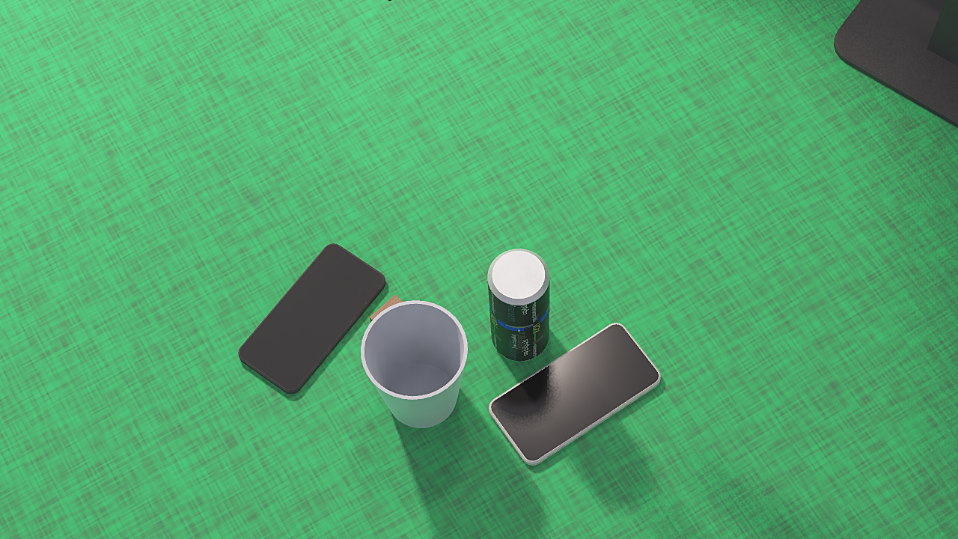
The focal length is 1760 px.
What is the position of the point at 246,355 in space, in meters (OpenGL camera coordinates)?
(-0.212, -0.078, -1.607)

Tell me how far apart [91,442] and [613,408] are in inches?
18.52

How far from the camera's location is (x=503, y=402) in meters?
1.579

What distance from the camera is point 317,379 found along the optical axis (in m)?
1.603

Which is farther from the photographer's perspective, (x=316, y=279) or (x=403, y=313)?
(x=316, y=279)

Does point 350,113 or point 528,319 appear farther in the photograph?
point 350,113

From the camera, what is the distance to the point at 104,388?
5.270 ft

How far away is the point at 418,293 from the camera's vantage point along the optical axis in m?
1.637

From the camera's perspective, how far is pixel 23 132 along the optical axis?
1725 millimetres

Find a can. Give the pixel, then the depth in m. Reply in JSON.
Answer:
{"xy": [519, 304], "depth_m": 1.486}

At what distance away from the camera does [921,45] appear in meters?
1.721

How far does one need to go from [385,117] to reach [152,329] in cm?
30.7

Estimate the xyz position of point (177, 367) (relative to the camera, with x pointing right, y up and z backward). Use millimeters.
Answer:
(-277, -90, -1613)

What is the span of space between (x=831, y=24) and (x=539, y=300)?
0.476 metres

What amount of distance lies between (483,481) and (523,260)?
20.7 centimetres

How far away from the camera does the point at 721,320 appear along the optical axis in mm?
1615

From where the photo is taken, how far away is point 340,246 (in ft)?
5.417

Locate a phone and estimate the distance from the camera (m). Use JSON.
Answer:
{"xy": [311, 318], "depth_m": 1.620}

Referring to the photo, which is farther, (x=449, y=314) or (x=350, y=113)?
(x=350, y=113)
